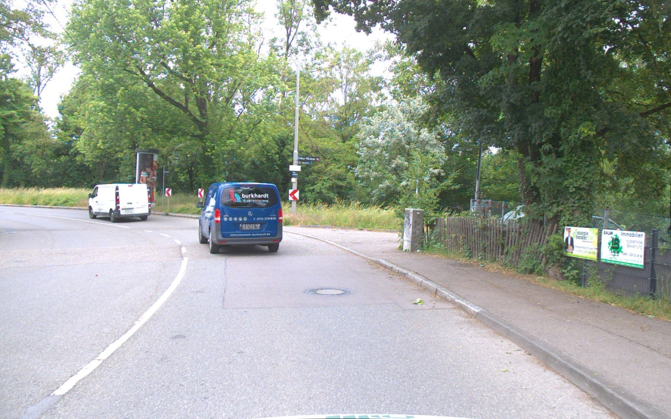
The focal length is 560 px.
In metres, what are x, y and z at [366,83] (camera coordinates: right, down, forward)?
(1.73, -8.07, 39.08)

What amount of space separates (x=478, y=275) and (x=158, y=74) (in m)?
26.6

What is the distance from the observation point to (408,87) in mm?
33002

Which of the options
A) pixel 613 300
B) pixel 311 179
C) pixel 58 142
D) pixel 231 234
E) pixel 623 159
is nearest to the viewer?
pixel 613 300

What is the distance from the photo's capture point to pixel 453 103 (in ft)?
39.9

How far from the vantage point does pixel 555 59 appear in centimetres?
1030

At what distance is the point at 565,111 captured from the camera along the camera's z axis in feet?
33.0

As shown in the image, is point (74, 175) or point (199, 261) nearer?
point (199, 261)

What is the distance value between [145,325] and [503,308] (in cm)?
437

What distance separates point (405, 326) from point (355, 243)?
1086 centimetres

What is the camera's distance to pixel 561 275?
10017 mm

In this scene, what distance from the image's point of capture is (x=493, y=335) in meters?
6.07

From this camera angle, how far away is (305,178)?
3600 centimetres

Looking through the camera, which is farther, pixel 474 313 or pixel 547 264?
pixel 547 264

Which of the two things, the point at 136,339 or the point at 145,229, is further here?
the point at 145,229

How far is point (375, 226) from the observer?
2592 centimetres

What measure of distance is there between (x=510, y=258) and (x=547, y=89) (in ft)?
10.7

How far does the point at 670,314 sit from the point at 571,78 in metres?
4.41

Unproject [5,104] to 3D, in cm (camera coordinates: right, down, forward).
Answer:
(-3309, -958, 5568)

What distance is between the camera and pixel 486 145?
11942 millimetres

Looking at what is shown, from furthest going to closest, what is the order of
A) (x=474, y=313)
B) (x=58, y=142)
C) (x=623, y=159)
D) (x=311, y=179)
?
(x=58, y=142), (x=311, y=179), (x=623, y=159), (x=474, y=313)

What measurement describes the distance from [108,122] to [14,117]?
27602 millimetres

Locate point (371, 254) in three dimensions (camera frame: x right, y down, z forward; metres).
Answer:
(0.77, 1.17, 14.17)
